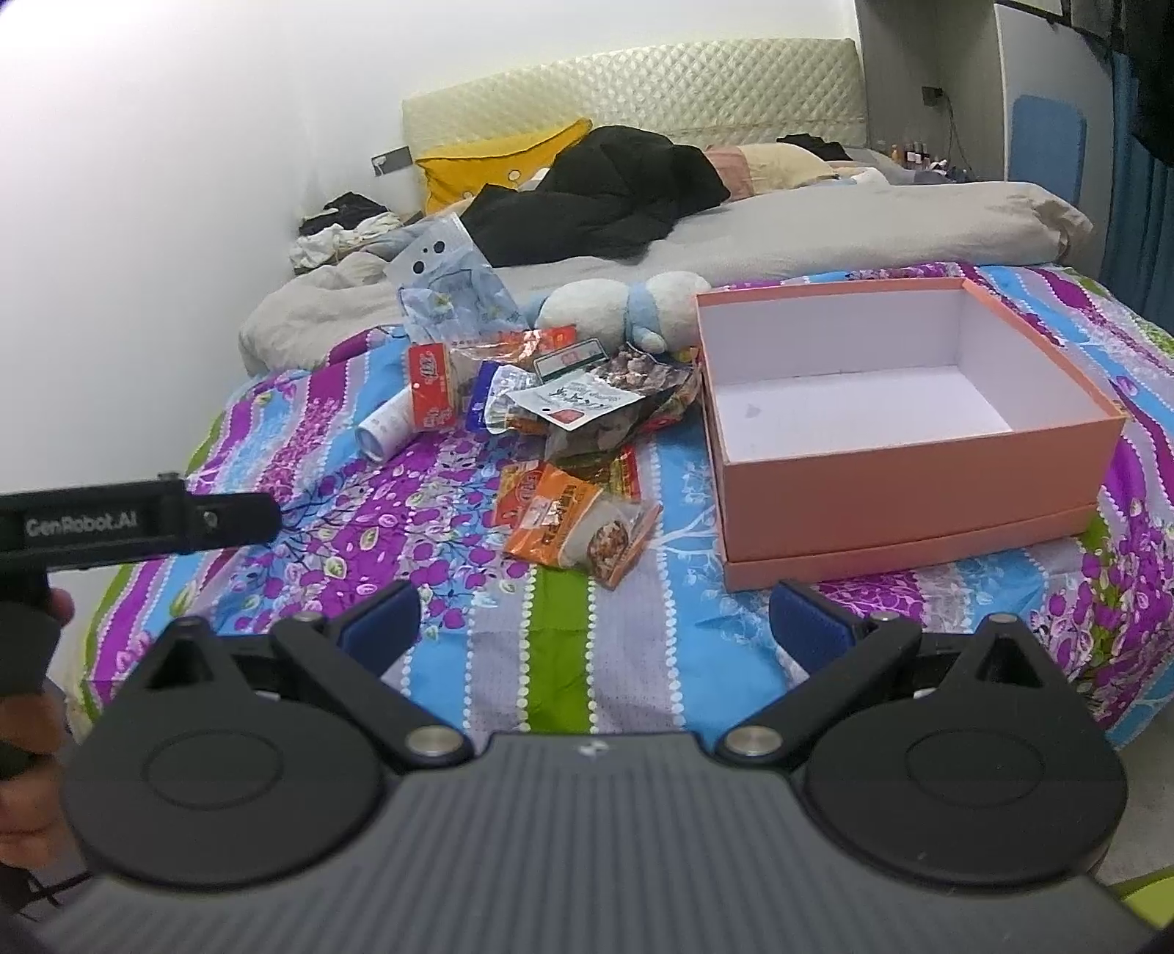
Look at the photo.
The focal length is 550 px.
measured distance the pink cardboard box seen at x=886, y=425 to the floral bedspread seen at x=519, y=643:
41.7 centimeters
the brown packet seen at x=577, y=525 real-world length:
11.0 centimeters
measured distance the brown packet seen at x=577, y=525 to the plush toy seen at x=654, y=312:
32.0 centimeters
